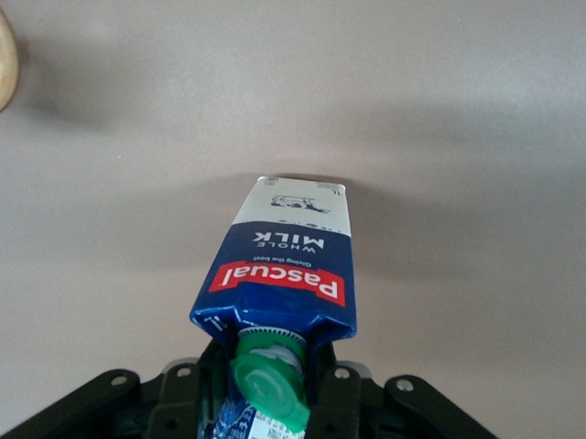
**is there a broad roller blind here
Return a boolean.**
false

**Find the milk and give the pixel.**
(279, 274)

